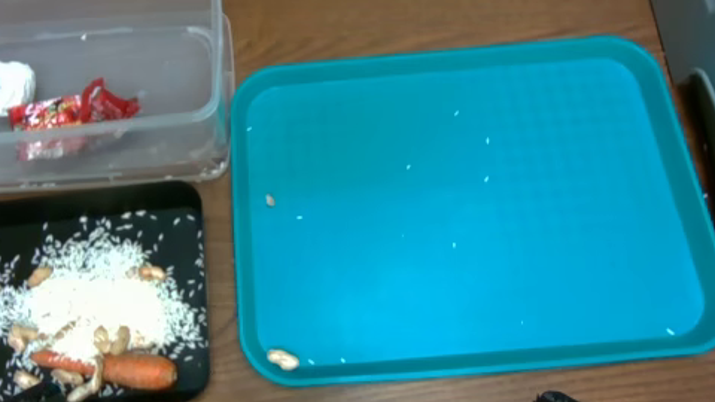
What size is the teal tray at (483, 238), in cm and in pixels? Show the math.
Actual size ≈ 41.3 cm
Edges: (234, 231), (700, 192)
Size in pixels = sqrt((700 - 234)^2 + (231 - 192)^2) = 468 px
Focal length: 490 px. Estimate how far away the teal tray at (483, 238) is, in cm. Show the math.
Distance = focal length * actual size / size in pixels = 490 * 41.3 / 468 = 43.2 cm
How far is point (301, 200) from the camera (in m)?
0.45
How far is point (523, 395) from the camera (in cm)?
39.8
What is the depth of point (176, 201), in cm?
44.9
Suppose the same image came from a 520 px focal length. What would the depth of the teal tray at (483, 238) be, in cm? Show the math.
Distance = focal length * actual size / size in pixels = 520 * 41.3 / 468 = 45.9 cm
